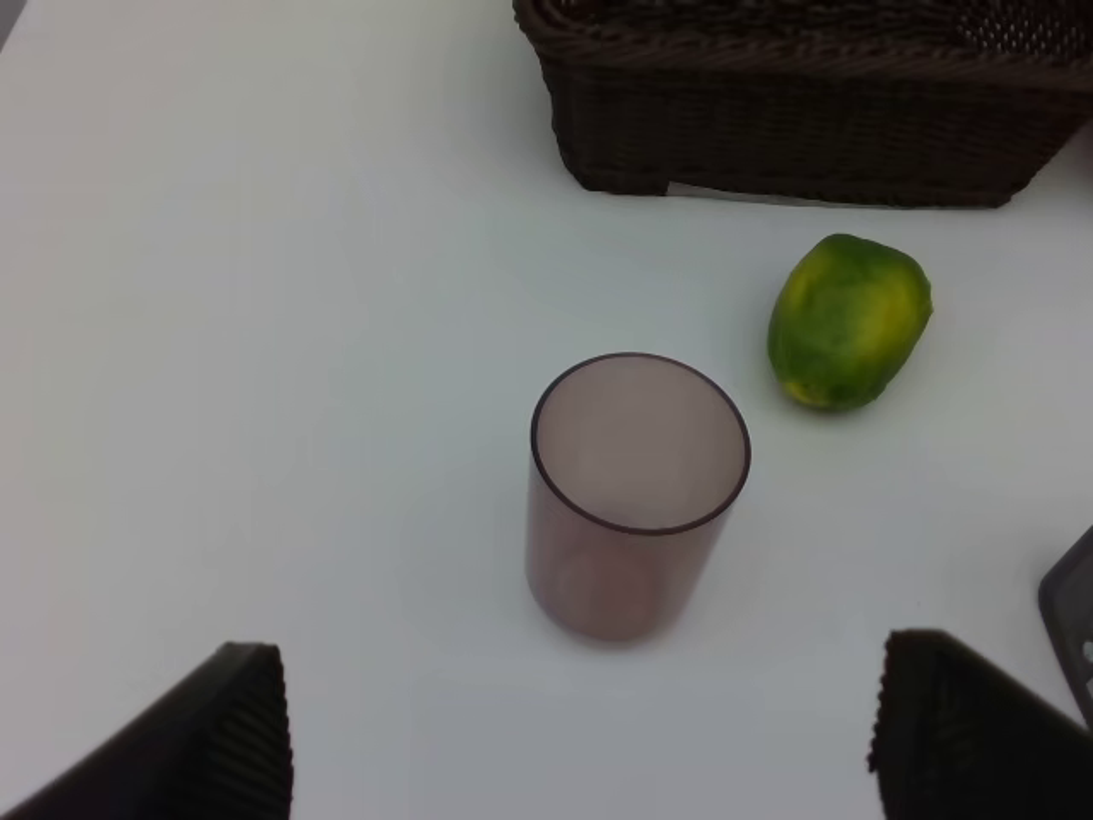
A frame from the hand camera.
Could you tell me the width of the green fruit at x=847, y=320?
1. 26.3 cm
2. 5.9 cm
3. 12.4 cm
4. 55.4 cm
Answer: 2. 5.9 cm
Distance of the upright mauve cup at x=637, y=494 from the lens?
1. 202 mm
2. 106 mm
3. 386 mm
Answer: 3. 386 mm
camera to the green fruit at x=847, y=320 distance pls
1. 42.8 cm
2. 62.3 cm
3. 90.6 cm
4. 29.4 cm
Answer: 1. 42.8 cm
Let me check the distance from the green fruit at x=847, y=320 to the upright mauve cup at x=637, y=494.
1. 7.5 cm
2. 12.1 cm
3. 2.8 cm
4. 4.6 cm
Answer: 2. 12.1 cm
